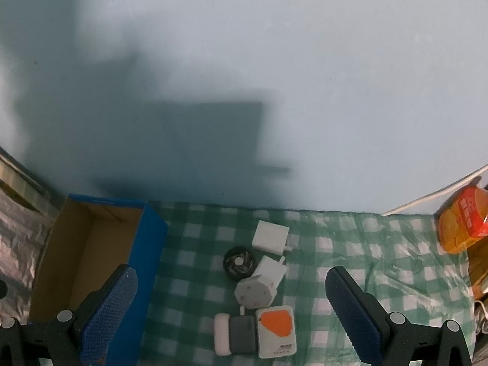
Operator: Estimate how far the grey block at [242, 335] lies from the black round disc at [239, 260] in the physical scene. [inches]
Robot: approximately 5.1 inches
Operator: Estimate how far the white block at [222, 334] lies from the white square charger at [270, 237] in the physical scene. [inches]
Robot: approximately 7.3 inches
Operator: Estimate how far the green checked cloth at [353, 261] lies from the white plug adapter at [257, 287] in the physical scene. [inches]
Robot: approximately 7.5 inches
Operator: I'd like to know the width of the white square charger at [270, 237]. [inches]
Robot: approximately 2.3 inches
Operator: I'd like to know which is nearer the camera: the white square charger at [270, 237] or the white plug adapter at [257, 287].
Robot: the white plug adapter
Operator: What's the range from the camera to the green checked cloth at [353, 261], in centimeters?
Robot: approximately 38.0 centimeters
